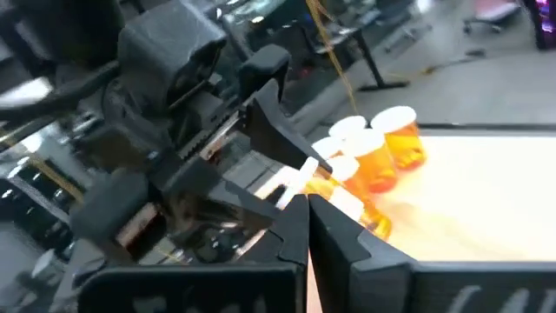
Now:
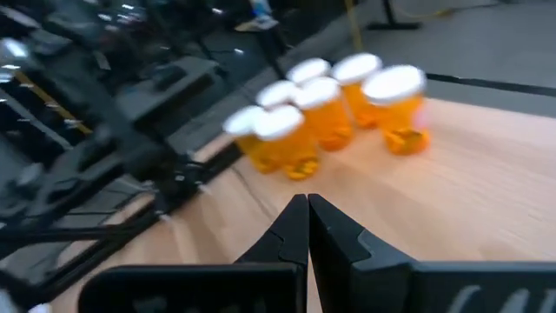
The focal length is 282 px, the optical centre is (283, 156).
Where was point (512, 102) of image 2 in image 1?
hidden
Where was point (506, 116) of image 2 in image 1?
[535, 142]
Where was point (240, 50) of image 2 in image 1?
hidden
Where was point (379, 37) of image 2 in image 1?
[371, 97]
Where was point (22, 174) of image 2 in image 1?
[31, 264]
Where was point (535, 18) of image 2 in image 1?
[509, 67]
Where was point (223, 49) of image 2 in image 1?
hidden
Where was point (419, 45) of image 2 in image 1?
[410, 100]
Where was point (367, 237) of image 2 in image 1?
on the gripper
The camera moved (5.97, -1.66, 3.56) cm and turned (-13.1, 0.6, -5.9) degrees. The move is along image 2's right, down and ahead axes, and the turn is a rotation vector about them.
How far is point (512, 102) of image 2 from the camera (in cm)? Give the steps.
Same point in image 1: hidden, so can't triangulate
Depth by eye ~ 155.1 cm
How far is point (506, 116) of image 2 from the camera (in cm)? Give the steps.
Same point in image 1: (535, 142)
Lens distortion: small
Corrected for the turn = (535, 142) rotated by (13.1, -0.6, 5.9) degrees = (540, 103)
Parallax in x = 540 - 506 = 34 px
Pixels from centre = 540 - 283 = 257 px
Depth = (focal length * move right - pixels from centre * move ahead) / parallax = (282 * 5.97 - 257 * 3.56) / 34 = (1683.54 - 914.92) / 34 = 768.62 / 34 = 22.6 cm
